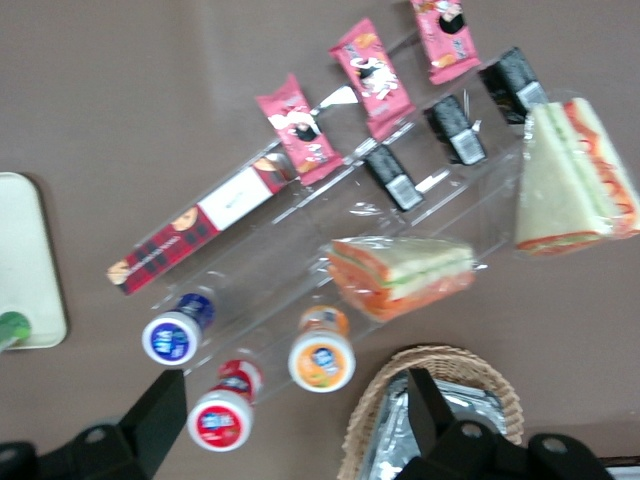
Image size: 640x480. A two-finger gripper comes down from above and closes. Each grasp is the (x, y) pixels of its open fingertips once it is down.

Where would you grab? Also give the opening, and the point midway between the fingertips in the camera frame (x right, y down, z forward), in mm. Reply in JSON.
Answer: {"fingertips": [[349, 175], [427, 181]], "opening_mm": 84, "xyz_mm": [69, -67, 418]}

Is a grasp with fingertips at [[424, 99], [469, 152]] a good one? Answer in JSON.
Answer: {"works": false, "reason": "finger_hits_object"}

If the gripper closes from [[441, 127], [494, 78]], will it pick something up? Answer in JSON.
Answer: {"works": false, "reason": "finger_hits_object"}

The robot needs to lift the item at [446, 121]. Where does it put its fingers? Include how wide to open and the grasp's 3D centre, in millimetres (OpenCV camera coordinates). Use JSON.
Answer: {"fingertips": [[417, 147], [481, 114]], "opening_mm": 74, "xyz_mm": [132, -116, 406]}

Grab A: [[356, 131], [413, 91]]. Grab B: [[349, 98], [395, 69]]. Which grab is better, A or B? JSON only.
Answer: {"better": "B", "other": "blocked"}

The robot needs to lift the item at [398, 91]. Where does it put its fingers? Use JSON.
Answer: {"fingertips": [[346, 97], [396, 67]]}

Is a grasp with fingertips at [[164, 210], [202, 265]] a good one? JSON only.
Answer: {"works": true}

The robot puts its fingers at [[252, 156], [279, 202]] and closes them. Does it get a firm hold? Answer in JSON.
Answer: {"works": false, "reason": "off_balance"}

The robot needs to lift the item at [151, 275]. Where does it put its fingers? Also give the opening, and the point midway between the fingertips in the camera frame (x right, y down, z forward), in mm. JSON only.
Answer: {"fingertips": [[186, 204], [217, 246]], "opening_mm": 62, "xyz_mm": [-149, -18, 468]}

